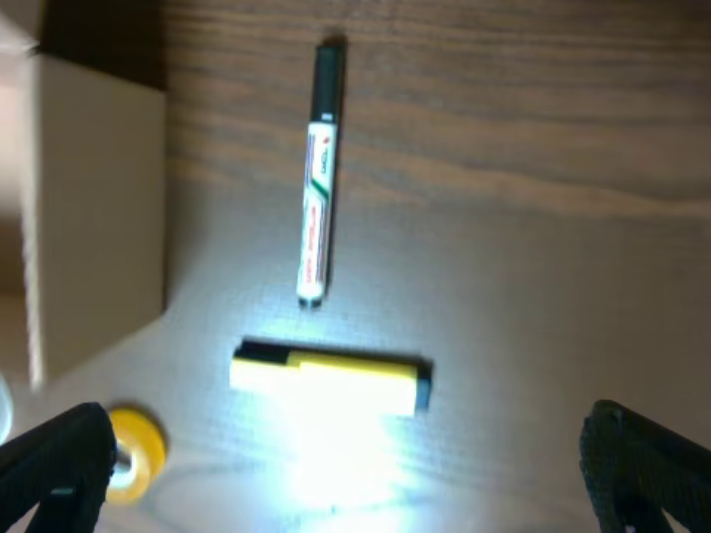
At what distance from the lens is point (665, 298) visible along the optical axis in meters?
0.254

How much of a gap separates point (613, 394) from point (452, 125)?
0.173 metres

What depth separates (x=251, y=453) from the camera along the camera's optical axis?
0.309m

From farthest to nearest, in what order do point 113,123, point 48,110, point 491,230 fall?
point 491,230
point 113,123
point 48,110

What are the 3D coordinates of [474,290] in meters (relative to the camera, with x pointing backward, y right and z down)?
(-0.266, 0.065, 0.013)

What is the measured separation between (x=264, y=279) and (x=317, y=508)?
0.511 feet

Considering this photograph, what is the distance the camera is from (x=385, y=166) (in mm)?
258

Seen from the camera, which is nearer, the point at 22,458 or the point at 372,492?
the point at 22,458

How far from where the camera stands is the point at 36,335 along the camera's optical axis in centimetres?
19.2

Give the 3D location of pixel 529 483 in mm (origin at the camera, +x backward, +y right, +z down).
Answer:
(-288, 103, 129)

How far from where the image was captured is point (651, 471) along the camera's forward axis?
0.076 m

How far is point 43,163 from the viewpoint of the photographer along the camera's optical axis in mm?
180

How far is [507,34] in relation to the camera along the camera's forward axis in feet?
0.775

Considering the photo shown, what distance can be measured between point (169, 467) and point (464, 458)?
0.194 meters

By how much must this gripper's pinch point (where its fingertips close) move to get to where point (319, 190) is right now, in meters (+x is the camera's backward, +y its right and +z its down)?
(-0.157, -0.017, -0.074)

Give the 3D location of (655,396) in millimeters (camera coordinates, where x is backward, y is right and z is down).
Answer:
(-266, 165, 71)

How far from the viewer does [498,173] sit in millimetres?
251

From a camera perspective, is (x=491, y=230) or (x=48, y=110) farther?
(x=491, y=230)

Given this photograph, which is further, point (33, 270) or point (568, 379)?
point (568, 379)

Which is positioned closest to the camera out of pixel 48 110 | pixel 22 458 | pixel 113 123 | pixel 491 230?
pixel 22 458

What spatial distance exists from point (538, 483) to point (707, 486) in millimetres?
251

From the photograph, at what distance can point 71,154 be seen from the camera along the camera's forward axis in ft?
0.638

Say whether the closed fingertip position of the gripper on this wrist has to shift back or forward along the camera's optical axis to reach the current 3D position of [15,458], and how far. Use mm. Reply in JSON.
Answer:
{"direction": "back", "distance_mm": 26}

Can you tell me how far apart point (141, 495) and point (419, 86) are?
32.0 centimetres

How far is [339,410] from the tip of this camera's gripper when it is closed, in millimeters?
206

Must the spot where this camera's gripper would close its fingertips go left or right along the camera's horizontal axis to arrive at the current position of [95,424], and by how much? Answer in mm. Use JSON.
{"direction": "left", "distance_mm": 46}

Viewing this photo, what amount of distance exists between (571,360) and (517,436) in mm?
55
